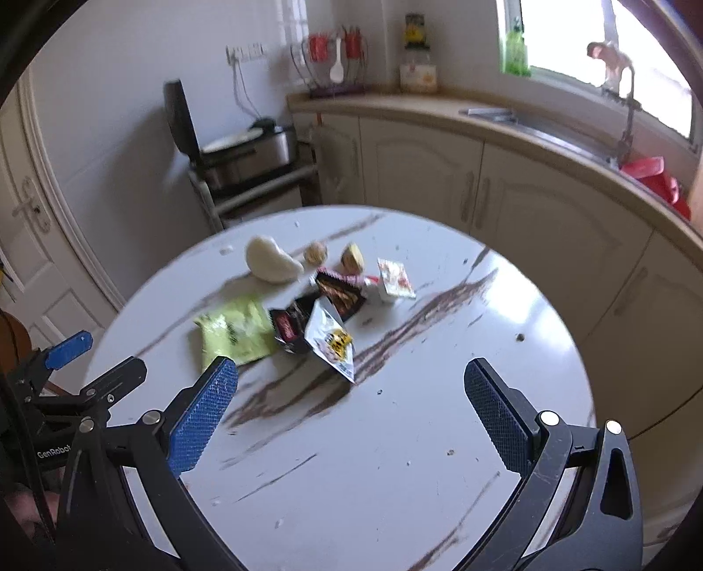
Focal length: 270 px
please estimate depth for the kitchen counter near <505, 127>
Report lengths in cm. 45.4cm or so.
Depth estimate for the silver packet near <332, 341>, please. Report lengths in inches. 8.4in or so.
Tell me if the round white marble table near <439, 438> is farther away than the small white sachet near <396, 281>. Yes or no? No.
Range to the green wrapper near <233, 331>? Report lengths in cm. Estimated at 25.0cm.
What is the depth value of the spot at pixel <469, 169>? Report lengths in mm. Maybe 556mm.
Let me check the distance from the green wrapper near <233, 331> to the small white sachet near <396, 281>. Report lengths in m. I'd say 0.168m.
